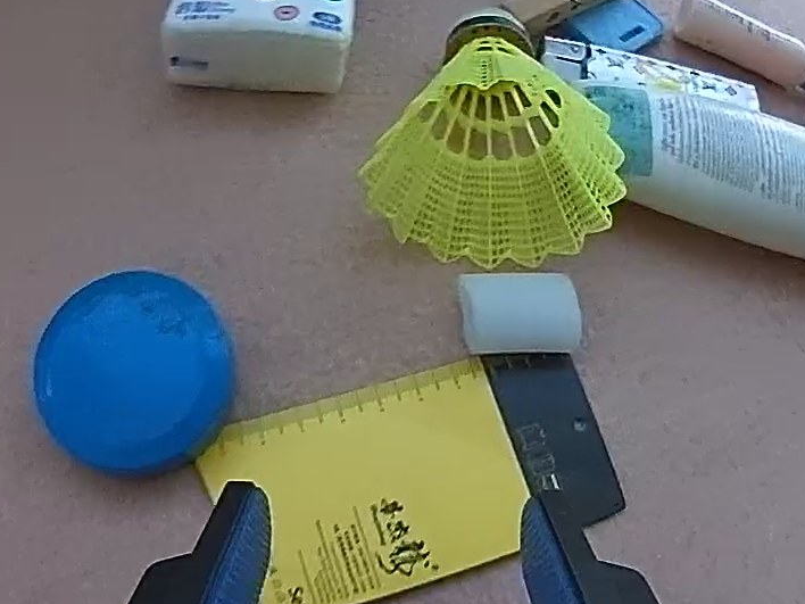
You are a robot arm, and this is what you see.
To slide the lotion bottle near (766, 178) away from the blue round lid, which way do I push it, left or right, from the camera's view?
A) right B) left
A) right
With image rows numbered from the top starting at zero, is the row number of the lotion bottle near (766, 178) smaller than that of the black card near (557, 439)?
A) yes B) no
A) yes
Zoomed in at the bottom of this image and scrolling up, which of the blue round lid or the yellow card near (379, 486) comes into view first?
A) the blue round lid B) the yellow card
B) the yellow card
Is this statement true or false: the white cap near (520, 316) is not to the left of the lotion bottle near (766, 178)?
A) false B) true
A) false
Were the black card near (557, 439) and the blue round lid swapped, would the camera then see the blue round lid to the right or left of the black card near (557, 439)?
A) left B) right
B) right
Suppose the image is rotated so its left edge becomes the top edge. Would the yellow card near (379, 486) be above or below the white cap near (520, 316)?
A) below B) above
B) above
